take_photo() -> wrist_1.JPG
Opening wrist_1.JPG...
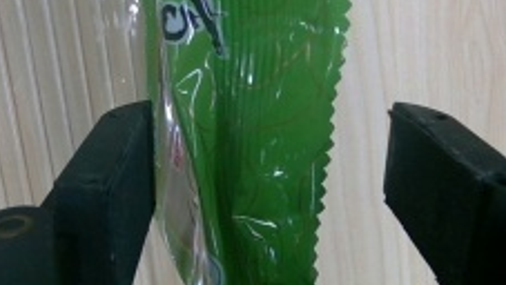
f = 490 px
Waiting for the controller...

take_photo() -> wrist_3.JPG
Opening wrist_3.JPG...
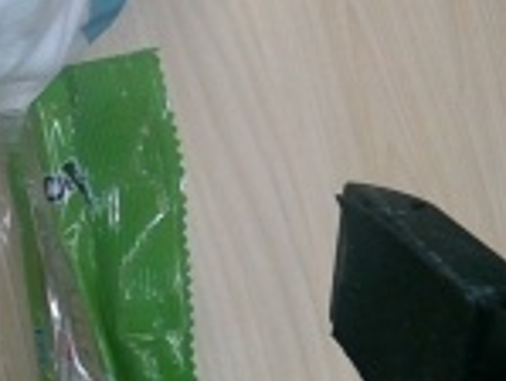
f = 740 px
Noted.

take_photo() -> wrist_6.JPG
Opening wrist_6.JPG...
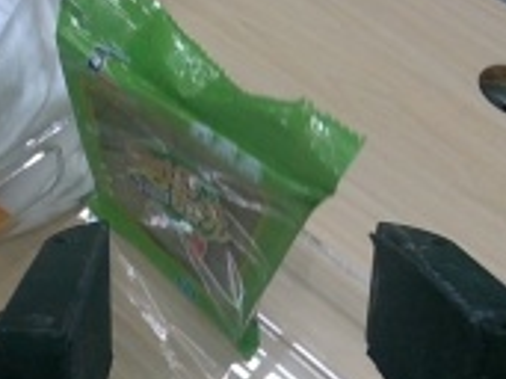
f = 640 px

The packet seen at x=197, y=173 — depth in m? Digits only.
0.22
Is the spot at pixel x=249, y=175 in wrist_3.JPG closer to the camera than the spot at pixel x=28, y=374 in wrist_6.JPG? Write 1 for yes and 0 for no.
0
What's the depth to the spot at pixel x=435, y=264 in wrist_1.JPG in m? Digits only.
0.09
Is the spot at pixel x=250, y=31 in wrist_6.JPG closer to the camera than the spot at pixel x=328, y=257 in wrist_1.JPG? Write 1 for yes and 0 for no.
0
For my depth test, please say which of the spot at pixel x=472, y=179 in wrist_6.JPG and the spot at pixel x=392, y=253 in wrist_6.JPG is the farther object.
spot at pixel x=472, y=179 in wrist_6.JPG
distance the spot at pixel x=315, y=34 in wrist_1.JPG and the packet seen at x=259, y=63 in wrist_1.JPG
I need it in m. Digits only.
0.01
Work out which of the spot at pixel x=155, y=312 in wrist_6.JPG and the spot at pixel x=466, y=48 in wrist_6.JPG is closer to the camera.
spot at pixel x=155, y=312 in wrist_6.JPG
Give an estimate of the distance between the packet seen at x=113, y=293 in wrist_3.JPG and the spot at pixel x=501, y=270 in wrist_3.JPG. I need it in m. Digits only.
0.09
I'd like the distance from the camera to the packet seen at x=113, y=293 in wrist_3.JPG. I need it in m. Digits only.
0.16
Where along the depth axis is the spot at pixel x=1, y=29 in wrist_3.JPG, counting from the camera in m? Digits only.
0.20
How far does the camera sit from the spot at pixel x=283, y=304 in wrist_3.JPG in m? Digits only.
0.34
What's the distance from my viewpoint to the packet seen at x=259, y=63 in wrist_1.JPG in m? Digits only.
0.08
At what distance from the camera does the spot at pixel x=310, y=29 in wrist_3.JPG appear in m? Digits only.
0.36
